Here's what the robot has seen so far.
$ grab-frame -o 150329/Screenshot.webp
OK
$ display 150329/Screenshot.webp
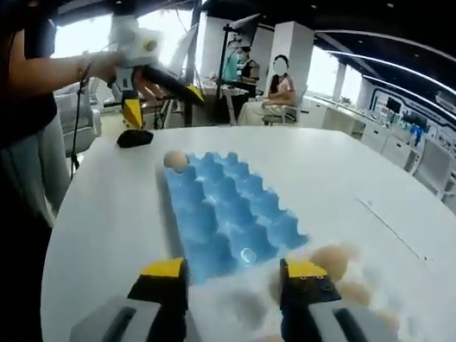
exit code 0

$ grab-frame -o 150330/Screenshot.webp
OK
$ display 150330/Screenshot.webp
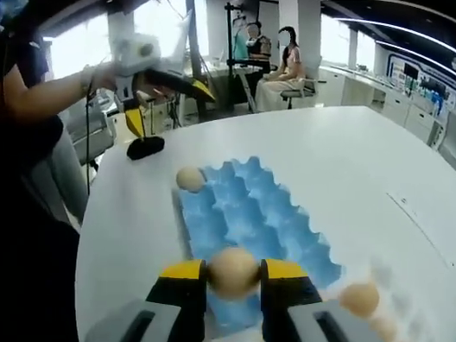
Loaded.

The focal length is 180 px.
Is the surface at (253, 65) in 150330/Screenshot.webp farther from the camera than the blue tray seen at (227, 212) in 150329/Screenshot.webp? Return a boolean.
True
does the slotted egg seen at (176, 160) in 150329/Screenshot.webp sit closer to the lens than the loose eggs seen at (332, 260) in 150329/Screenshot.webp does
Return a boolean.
False
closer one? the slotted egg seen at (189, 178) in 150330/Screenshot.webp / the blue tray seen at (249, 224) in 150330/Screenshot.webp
The blue tray.
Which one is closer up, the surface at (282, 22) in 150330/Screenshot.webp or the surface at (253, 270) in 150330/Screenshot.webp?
The surface at (253, 270) in 150330/Screenshot.webp.
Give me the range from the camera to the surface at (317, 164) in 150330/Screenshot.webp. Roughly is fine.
35 cm.
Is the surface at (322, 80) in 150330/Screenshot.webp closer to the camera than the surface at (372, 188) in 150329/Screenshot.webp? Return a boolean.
False
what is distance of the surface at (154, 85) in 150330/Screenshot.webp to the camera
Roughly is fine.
30 cm.
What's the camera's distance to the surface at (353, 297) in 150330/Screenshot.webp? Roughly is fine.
11 cm.
